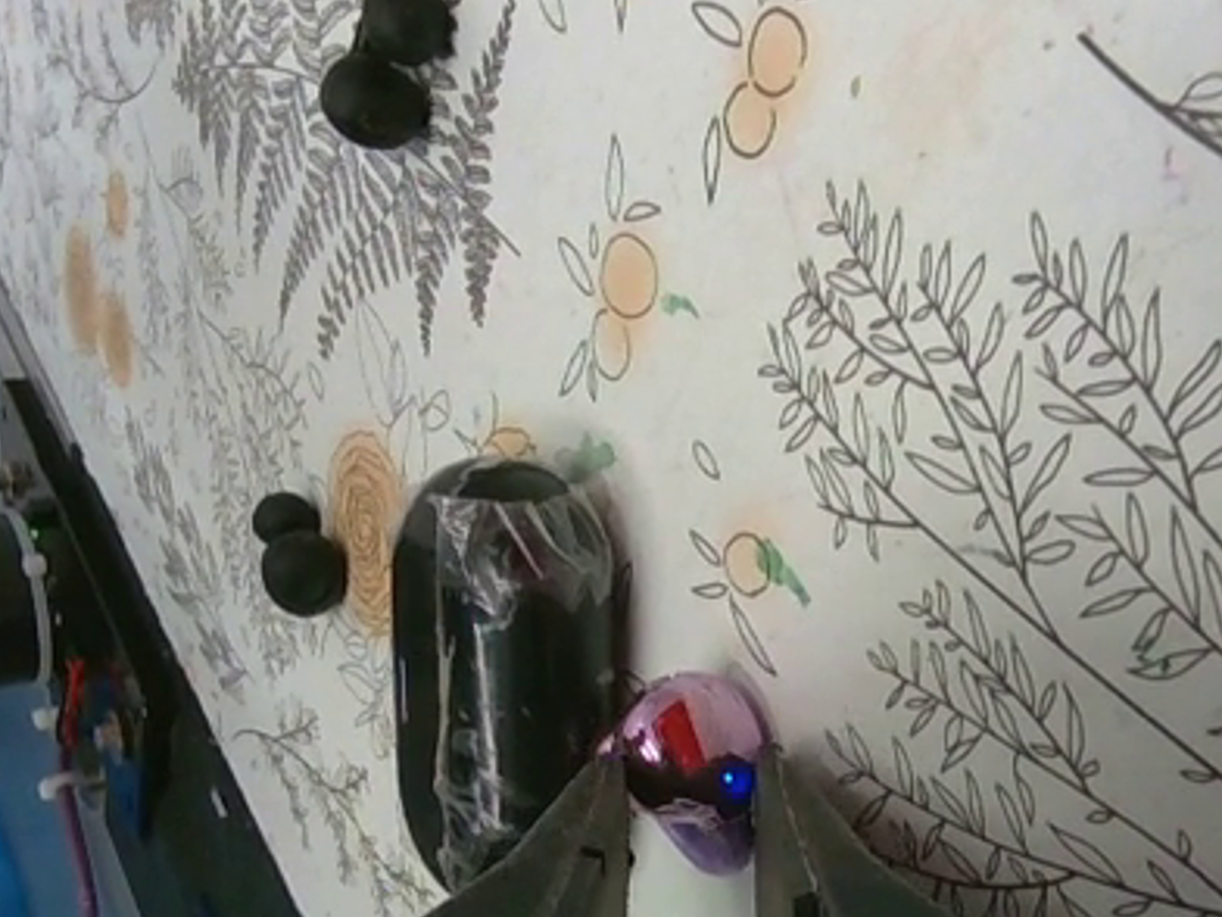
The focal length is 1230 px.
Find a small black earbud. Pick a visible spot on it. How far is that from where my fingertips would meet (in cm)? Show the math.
Where the fingertips would meet: at (697, 789), depth ≈ 14.9 cm
Small black earbud: at (303, 569), depth ≈ 24.4 cm
Ahead = object depth - fingertip depth = 24.4 - 14.9 = 9.5 cm
Right of the fingertips ≈ -7.9 cm
Down from the fingertips ≈ -3.1 cm
Straight-line distance = √(ahead² + right² + down²) = √(9.5² + (-7.9)² + (-3.1)²) = 12.7 cm
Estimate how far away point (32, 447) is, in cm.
45.4
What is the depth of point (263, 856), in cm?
32.2
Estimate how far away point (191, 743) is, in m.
0.37
